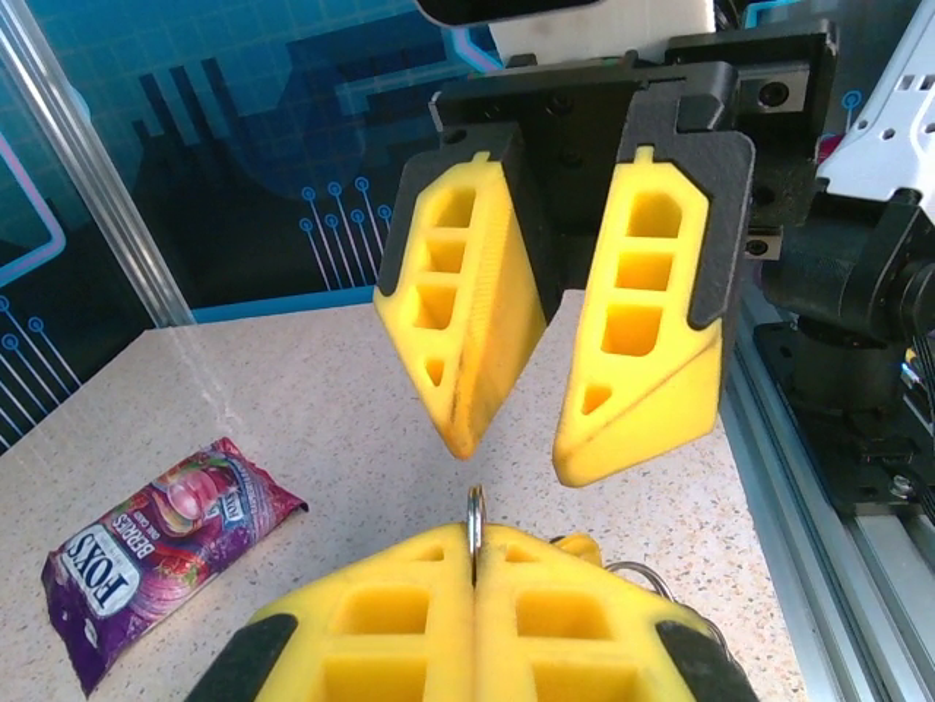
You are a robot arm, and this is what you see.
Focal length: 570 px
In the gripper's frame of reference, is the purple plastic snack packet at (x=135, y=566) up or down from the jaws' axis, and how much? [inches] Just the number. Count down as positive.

8.9

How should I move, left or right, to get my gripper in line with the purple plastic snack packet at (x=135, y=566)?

left

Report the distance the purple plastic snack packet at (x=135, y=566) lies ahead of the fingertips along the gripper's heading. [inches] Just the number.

7.8

